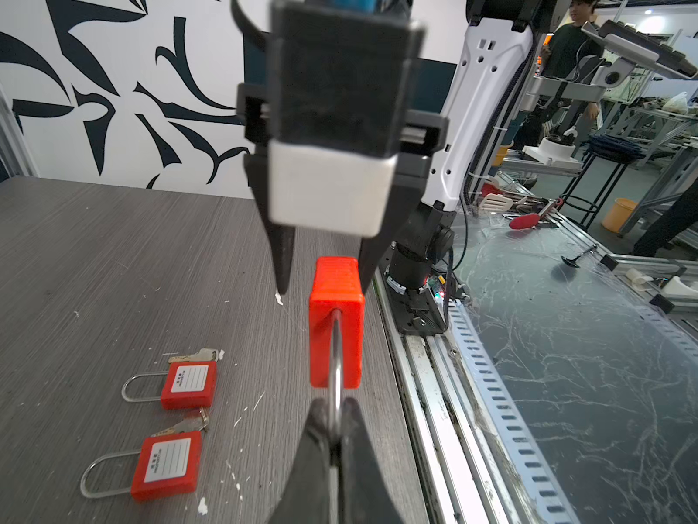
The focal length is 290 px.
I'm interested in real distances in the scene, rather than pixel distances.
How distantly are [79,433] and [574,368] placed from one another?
574 mm

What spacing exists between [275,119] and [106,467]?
32.8cm

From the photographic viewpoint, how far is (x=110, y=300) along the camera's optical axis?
0.370 metres

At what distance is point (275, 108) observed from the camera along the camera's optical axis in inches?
2.51

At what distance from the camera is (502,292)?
522 millimetres

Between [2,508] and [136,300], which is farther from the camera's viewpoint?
[136,300]

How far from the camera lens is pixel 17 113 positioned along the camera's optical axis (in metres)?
0.539

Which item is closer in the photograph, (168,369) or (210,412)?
(210,412)

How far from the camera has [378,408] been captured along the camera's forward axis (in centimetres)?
33.2

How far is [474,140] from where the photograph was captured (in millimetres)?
358

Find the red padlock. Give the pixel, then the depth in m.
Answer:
(335,326), 0.102 m

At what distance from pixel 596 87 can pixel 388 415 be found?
78.8 centimetres

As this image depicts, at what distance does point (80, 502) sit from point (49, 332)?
0.195 m

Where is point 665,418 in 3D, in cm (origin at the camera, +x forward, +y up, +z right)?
(38.5, -17.8, 38.3)

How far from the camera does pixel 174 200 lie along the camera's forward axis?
57.8 centimetres

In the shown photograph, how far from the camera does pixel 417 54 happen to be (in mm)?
59

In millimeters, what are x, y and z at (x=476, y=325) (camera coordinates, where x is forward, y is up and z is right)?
(451, -87, 187)

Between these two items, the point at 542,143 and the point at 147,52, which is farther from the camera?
the point at 542,143
